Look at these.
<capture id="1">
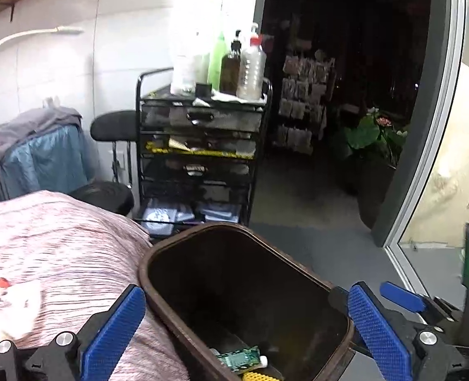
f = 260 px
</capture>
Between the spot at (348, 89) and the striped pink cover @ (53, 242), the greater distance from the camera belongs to the spot at (348, 89).
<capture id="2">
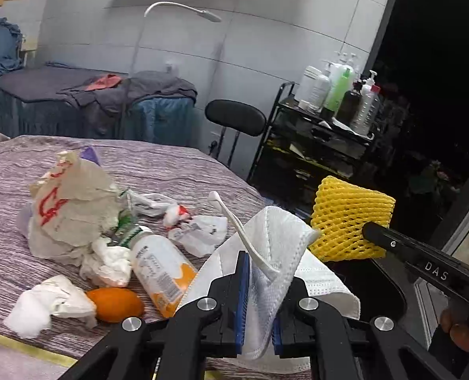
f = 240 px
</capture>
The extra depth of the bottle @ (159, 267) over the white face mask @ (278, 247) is 0.129 m.
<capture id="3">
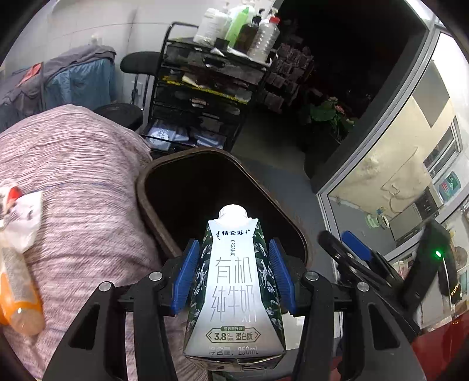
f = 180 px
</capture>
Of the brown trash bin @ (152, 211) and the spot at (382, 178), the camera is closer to the brown trash bin @ (152, 211).
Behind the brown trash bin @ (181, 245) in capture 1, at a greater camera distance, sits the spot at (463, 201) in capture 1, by 0.790 m.
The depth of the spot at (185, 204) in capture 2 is 0.359 m.
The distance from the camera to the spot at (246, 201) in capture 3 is 0.370 m.
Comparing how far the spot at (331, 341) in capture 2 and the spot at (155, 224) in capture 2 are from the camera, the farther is the spot at (155, 224) in capture 2.
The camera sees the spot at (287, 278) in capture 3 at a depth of 0.077 m.
